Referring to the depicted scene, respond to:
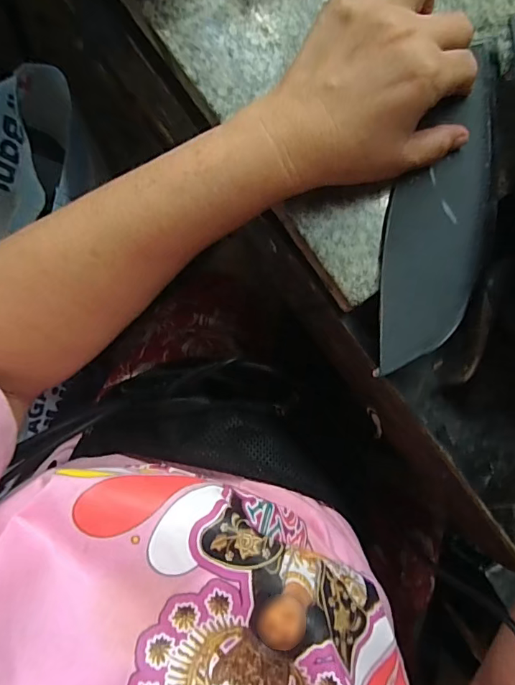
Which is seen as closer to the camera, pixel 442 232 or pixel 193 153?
pixel 193 153

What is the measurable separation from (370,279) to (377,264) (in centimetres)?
1.1

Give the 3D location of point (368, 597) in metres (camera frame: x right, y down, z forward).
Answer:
(0.062, 0.142, 0.238)

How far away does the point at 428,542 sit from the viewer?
0.521 metres

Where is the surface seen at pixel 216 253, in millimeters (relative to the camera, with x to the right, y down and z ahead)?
(-45, -100, 516)

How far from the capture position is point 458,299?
10.71 inches

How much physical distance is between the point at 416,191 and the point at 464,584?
0.510 meters

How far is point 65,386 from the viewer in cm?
47.3

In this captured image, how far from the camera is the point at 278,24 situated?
284mm

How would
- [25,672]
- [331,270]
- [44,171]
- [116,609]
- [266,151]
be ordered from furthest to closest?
[44,171] > [331,270] > [266,151] > [116,609] > [25,672]

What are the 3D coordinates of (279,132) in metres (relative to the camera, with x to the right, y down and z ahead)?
(0.012, -0.107, 0.234)

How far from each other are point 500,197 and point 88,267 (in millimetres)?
254

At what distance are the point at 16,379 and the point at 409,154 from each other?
25.1cm

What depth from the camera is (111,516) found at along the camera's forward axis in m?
0.218

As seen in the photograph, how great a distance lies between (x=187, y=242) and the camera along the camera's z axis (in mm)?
248

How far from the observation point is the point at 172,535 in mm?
216

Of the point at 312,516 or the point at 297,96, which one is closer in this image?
the point at 297,96

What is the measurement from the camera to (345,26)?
23.3 centimetres

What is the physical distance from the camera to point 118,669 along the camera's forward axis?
18.7cm

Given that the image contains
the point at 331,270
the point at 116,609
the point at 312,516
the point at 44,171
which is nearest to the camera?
the point at 116,609

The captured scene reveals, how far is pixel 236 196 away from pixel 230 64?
0.099 metres

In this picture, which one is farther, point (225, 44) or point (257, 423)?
point (257, 423)

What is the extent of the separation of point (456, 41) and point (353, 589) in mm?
301
